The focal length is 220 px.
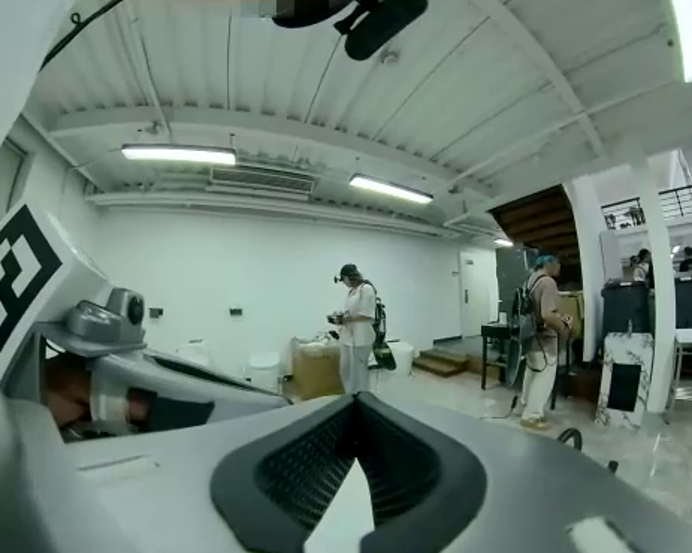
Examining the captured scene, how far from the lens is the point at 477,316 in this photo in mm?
5009

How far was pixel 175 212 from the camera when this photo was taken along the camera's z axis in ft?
9.675

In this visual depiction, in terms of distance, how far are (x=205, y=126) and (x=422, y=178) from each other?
267.4cm

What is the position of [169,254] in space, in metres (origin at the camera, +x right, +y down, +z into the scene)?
(-2.571, -0.336, 2.861)

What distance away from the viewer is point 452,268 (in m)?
4.874

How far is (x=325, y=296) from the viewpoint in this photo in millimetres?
3665

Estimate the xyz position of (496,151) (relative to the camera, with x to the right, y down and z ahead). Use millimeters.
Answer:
(1786, -1521, 2217)

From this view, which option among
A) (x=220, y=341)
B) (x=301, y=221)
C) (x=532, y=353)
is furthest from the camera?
(x=301, y=221)

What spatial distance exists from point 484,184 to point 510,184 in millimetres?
403

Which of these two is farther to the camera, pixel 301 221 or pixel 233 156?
pixel 301 221

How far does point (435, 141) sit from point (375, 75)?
42.05 inches

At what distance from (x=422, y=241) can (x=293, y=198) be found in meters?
2.822

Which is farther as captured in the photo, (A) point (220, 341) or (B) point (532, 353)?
(A) point (220, 341)

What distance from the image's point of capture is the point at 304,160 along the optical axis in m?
2.655

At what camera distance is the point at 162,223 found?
285.7 centimetres

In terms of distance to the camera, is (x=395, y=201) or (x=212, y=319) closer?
(x=212, y=319)

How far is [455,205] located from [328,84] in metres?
3.033

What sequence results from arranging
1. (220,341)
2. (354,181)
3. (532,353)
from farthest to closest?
(220,341) > (354,181) > (532,353)

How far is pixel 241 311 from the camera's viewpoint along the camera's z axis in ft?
10.374

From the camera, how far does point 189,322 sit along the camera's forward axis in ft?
9.359

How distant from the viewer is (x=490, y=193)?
302.7 centimetres

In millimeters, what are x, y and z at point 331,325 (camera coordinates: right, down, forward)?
(-247, 793, 3641)

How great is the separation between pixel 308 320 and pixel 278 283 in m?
0.747
